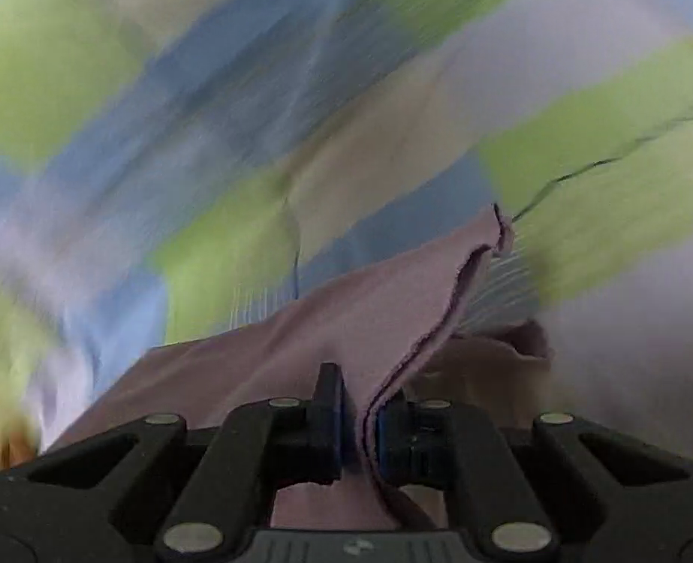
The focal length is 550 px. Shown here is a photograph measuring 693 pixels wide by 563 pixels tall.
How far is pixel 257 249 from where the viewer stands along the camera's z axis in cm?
47.6

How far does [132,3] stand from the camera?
14.20 inches

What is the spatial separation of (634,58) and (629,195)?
107mm

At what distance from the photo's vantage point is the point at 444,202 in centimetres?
35.3

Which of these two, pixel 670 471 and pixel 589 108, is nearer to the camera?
pixel 670 471

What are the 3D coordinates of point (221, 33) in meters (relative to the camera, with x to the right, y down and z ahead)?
(-0.094, -0.184, 0.385)

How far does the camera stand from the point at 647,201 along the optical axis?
0.820 feet

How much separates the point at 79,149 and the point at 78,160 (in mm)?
11

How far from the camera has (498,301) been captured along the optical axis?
0.933 feet

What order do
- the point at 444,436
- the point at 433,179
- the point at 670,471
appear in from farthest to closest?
the point at 433,179
the point at 444,436
the point at 670,471

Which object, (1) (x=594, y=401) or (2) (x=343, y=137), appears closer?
(1) (x=594, y=401)

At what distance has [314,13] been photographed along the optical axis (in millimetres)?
386

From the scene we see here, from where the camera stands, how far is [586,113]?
0.30m

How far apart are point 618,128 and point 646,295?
10.9 cm

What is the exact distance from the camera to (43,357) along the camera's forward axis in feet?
1.85

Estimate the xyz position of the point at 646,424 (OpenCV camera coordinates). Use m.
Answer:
(0.121, 0.060, 0.201)

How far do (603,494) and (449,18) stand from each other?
0.41 meters
